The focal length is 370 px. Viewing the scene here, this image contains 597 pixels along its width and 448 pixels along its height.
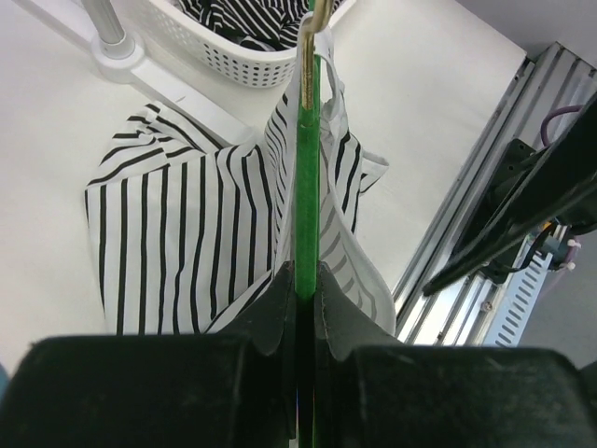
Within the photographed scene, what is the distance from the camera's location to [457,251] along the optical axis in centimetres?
43.3

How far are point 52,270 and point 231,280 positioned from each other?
6.81 inches

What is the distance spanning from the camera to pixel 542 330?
0.43m

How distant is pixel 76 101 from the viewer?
1.300 ft

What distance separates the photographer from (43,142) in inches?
14.88

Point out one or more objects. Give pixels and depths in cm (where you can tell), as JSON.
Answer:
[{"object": "darker striped garment", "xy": [252, 14], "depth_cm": 42.4}, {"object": "white table", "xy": [420, 112], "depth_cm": 48.4}, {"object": "rack post", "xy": [117, 51], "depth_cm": 38.5}, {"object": "green hanger", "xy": [308, 168]}, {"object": "white basket", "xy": [224, 56], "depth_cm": 37.9}]

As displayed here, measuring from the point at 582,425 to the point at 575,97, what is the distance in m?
0.68

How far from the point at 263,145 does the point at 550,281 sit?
39.0 centimetres

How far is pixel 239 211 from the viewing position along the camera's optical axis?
377 mm

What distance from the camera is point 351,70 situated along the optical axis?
0.48 metres

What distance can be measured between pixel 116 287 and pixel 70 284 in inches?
1.74

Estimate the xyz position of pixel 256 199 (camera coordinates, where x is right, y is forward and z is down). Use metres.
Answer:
(-0.049, 0.385, -0.027)

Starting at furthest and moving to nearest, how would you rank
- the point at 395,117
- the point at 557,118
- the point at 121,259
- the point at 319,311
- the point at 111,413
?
the point at 557,118 > the point at 395,117 > the point at 121,259 > the point at 319,311 > the point at 111,413

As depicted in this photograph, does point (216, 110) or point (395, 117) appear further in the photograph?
point (395, 117)

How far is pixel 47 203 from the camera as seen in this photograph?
1.190ft

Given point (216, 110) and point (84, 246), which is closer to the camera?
point (84, 246)

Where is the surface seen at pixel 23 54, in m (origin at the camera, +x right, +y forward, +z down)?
(-0.309, 0.399, -0.188)

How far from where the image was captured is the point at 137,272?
35.6cm
